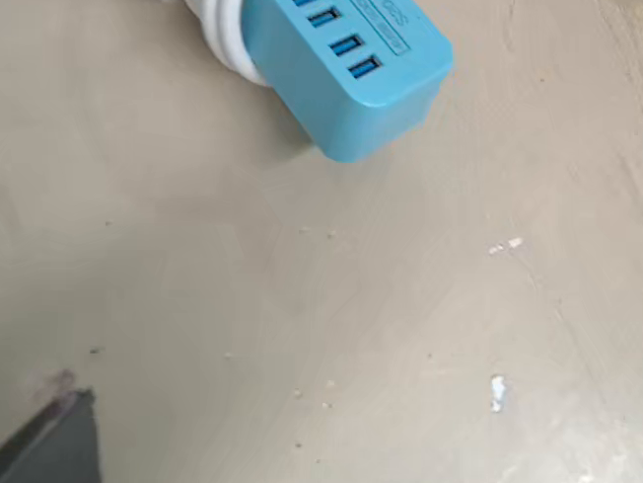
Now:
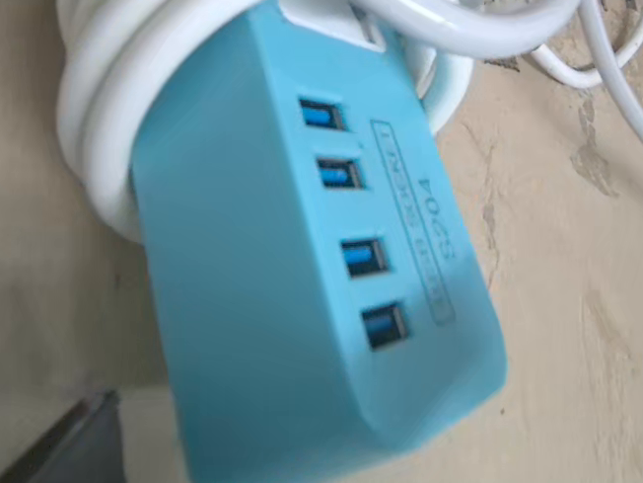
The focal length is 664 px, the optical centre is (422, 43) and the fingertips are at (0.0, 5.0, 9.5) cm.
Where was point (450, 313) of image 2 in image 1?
[406, 47]
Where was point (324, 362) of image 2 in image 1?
[335, 88]
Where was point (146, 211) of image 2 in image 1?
[256, 70]
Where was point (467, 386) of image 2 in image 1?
[429, 71]
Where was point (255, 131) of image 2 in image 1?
[280, 19]
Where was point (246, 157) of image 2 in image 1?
[277, 30]
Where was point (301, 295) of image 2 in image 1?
[321, 74]
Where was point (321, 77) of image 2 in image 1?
out of view
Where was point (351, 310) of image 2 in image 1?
[342, 70]
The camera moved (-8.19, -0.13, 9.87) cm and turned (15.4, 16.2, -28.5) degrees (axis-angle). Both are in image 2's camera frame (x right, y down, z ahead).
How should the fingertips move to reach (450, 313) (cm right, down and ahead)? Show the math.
Same point in image 1: (406, 47)
Lens distortion: small
Corrected for the turn = (406, 47) rotated by (-15.4, -16.2, 28.5) degrees = (168, 170)
Parallax in x = 168 - 450 = -282 px
Pixels from centre = 168 - 422 = -254 px
Depth = (focal length × move right - pixels from centre × move ahead) / parallax = (664 × (-8.19) - (-254) × 9.87) / (-282) = (-5438.16 - (-2506.98)) / (-282) = -2931.18 / (-282) = 10.4 cm
Right of the camera ≈ 0.4 cm
Down from the camera ≈ 4.0 cm
Offset = (right, down, depth) - fingertips = (0.4, 4.0, 10.4) - (0.0, 5.0, 9.5) = (0.4, -1.0, 0.9) cm
Would the fingertips close on that exact spot? maybe
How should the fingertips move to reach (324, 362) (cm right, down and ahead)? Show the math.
Same point in image 1: (335, 88)
Lens distortion: small
Corrected for the turn = (335, 88) rotated by (-15.4, -16.2, 28.5) degrees = (68, 175)
Parallax in x = 68 - 324 = -256 px
Pixels from centre = 68 - 422 = -354 px
Depth = (focal length × move right - pixels from centre × move ahead) / parallax = (664 × (-8.19) - (-354) × 9.87) / (-256) = (-5438.16 - (-3493.98)) / (-256) = -1944.18 / (-256) = 7.6 cm
Right of the camera ≈ -1.1 cm
Down from the camera ≈ 3.4 cm
Offset = (right, down, depth) - fingertips = (-1.1, 3.4, 7.6) - (0.0, 5.0, 9.5) = (-1.1, -1.6, -1.9) cm
Would the fingertips close on that exact spot? no
